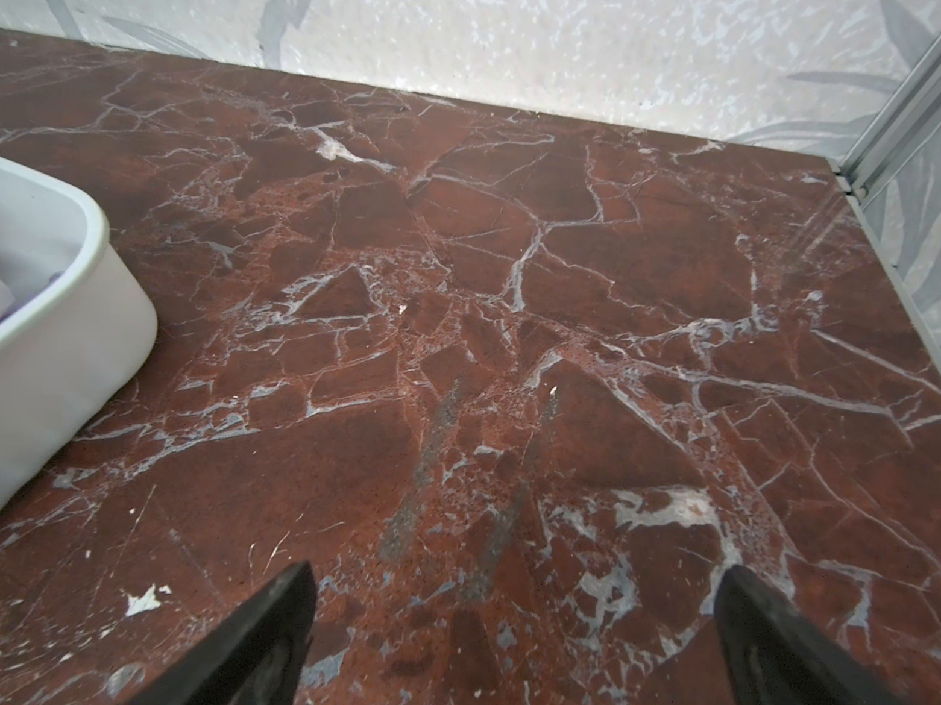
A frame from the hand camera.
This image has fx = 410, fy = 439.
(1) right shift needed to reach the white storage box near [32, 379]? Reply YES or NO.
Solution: NO
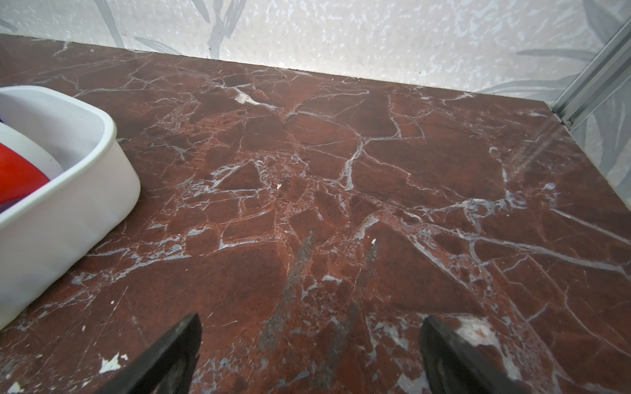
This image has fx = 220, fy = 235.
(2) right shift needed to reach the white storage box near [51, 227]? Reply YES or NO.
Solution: NO
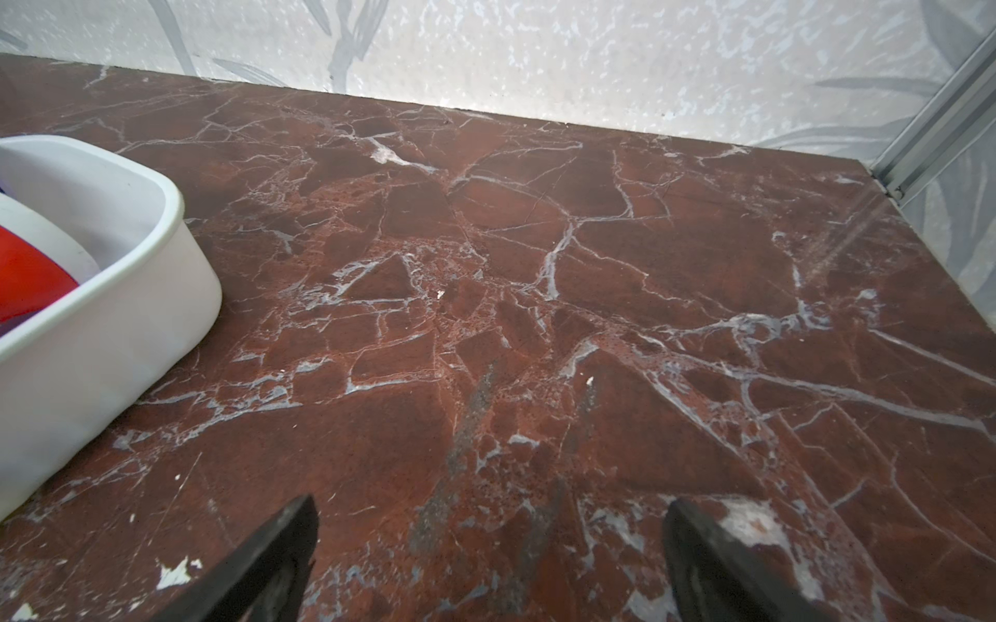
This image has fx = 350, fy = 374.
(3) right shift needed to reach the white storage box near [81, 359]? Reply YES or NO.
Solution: NO
